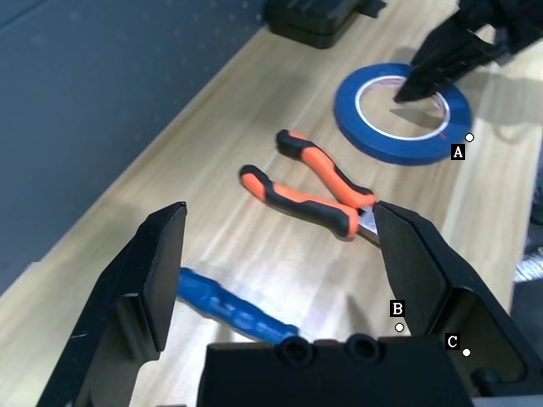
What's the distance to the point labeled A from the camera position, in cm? 30.4
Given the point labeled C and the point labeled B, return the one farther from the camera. point labeled B
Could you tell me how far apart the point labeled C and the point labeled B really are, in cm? 14.1
